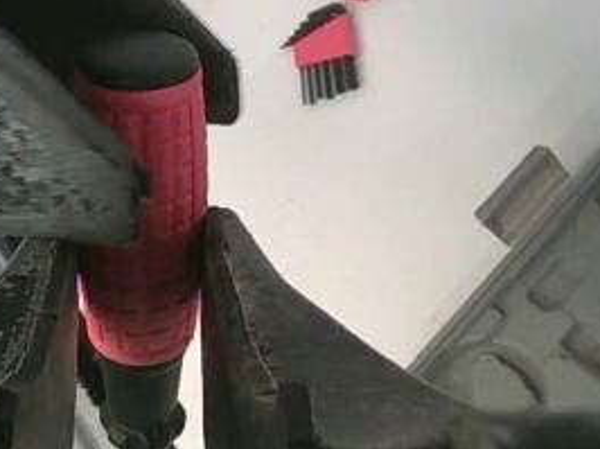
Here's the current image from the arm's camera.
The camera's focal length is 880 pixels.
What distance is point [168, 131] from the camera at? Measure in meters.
Estimated at 0.127 m.

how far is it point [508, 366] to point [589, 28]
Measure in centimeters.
Approximately 17.0 cm.

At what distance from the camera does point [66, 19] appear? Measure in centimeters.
14.3 cm, roughly.

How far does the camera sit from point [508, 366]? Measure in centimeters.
It's 37.3 cm away.

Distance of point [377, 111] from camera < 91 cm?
yep

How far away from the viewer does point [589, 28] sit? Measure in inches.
Looks like 17.1 in.

